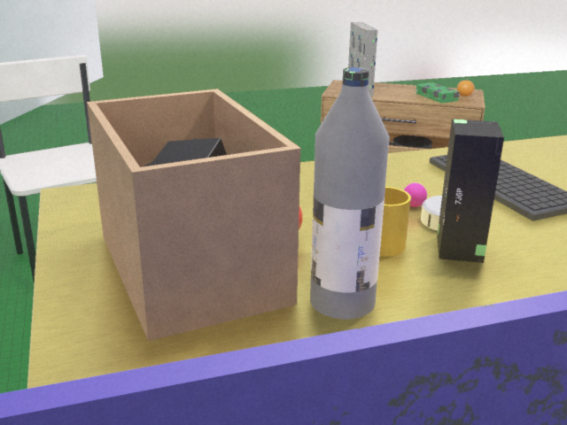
Prompt: whether the ball at (416, 194) is farther from the viewer than the bottle at (348, 202)
True or false?
Response: True.

Prompt: pixel (261, 257) further than 200 cm from cam
True or false?
Response: False.

Prompt: depth from camera for the box at (469, 189)
(Unit: cm) Just the number.
Response: 92.2

Prompt: Estimate the true distance between the box at (469, 189) and the bottle at (348, 202). (Unit: cm) Just the number.
Response: 24.9

Prompt: Find the depth of pixel (344, 118). (Unit: cm) Just the number.
Response: 73.5

Prompt: Depth order question: does pixel (424, 211) come after pixel (274, 112) going away from the camera? True or false?
Response: False.

